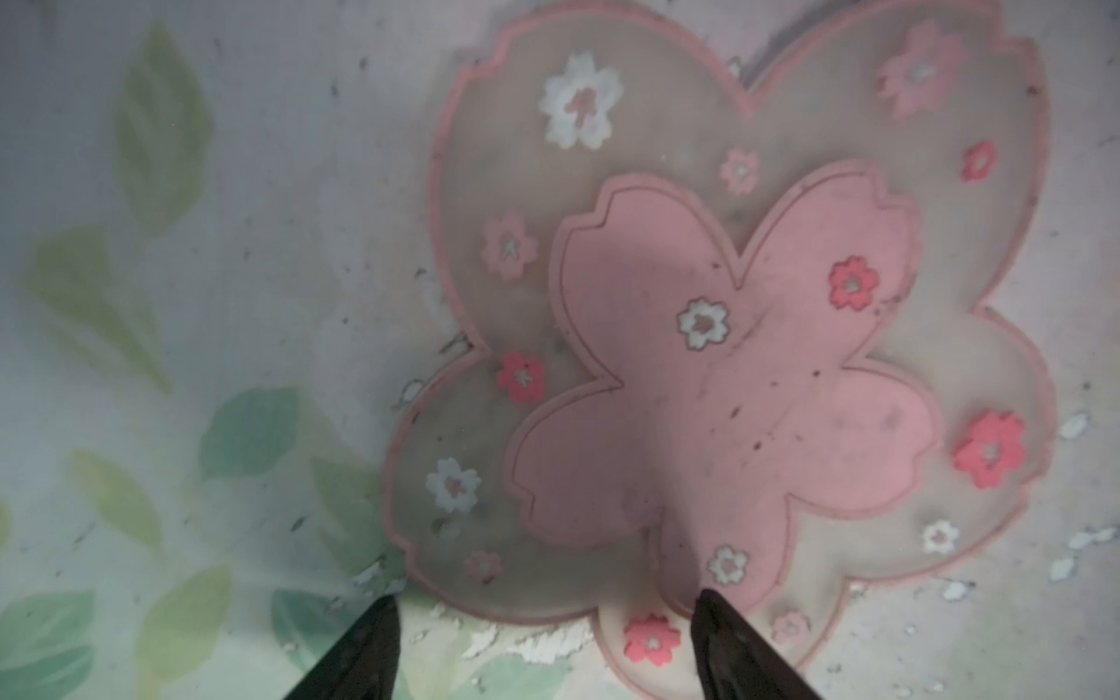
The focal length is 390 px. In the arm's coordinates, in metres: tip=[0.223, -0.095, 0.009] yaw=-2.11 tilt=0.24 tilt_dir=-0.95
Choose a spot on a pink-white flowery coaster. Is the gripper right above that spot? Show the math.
Pink-white flowery coaster: pixel (716, 375)
Going straight down, the gripper lands at: (542, 602)
Offset right in the picture ≈ 0.039 m
Offset up in the picture ≈ 0.051 m
Picture right, in the arm's axes = (cos(yaw), sin(yaw)) = (cos(-2.11), sin(-2.11)) = (-0.513, -0.858)
Picture up, in the arm's axes = (-sin(yaw), cos(yaw)) = (0.858, -0.513)
Move = offset right × picture right + offset up × picture up = 0.039 × (-0.513, -0.858) + 0.051 × (0.858, -0.513) = (0.024, -0.060) m
New position = tip + move = (0.223, -0.095) + (0.024, -0.060) = (0.247, -0.155) m
Distance to move = √(0.024² + (-0.060)²) = 0.065 m
Lined up (within 0.02 m)? 0.065 ≥ 0.02, so no
